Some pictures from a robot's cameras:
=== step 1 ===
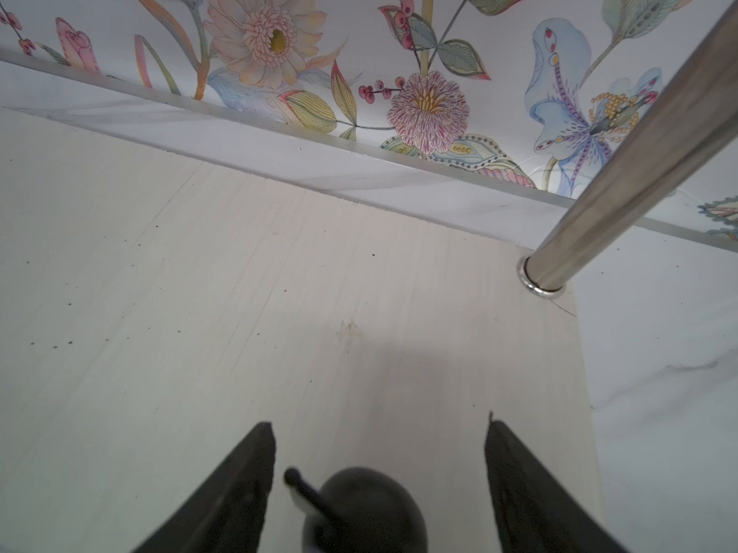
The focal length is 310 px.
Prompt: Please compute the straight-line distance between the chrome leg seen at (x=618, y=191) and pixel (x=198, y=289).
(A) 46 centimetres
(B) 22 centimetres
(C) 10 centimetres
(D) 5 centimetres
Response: (B)

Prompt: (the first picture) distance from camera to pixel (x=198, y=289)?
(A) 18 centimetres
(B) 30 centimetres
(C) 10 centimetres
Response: (A)

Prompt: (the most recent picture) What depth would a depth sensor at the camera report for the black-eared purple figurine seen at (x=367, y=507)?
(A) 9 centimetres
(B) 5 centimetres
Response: (A)

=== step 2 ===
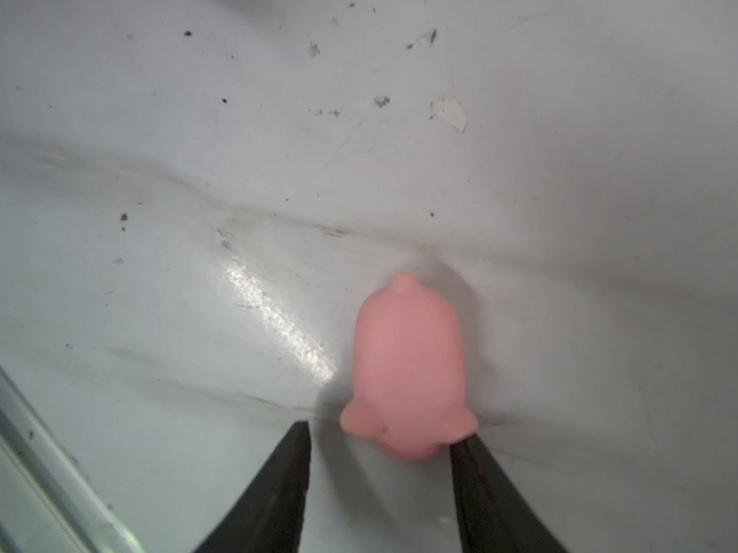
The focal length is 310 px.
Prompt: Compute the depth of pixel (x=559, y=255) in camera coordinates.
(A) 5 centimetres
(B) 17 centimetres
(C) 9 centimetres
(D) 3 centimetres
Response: (C)

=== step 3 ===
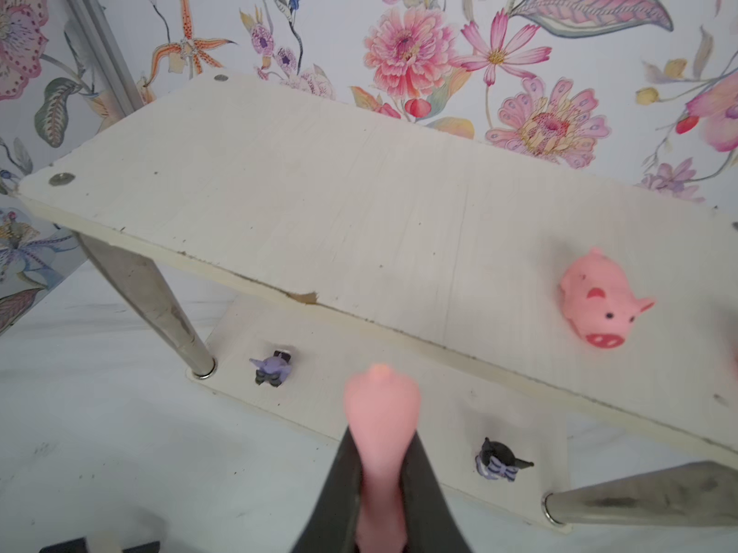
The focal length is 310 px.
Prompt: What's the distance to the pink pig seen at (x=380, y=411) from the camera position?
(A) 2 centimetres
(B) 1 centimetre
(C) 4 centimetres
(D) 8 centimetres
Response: (D)

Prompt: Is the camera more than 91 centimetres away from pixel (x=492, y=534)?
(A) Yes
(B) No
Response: (B)

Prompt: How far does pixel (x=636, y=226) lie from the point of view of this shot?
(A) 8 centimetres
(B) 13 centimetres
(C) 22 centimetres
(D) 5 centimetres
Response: (C)

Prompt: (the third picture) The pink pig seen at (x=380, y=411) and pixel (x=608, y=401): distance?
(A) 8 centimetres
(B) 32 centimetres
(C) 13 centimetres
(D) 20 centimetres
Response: (C)

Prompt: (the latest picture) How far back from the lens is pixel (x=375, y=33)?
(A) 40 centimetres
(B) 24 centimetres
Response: (A)

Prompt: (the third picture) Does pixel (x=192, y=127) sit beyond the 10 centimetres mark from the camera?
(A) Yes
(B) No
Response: (A)

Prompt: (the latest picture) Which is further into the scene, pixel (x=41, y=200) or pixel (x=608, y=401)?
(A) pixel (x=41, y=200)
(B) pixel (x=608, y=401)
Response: (A)

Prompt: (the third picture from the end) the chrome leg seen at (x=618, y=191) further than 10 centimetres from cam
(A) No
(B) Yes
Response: (B)

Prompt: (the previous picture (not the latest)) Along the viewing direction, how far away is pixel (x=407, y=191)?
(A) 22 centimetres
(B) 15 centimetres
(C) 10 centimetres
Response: (C)

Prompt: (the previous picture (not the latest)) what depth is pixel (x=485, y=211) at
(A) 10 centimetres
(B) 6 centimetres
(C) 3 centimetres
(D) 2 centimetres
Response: (A)

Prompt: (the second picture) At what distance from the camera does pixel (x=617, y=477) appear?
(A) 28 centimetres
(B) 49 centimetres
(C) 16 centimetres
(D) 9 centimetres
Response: (D)

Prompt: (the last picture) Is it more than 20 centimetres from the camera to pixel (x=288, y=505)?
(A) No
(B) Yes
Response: (B)

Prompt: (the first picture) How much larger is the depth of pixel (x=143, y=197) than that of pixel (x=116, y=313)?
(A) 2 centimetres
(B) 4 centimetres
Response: (B)

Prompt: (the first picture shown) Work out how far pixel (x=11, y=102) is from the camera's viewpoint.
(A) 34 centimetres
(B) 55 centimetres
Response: (A)

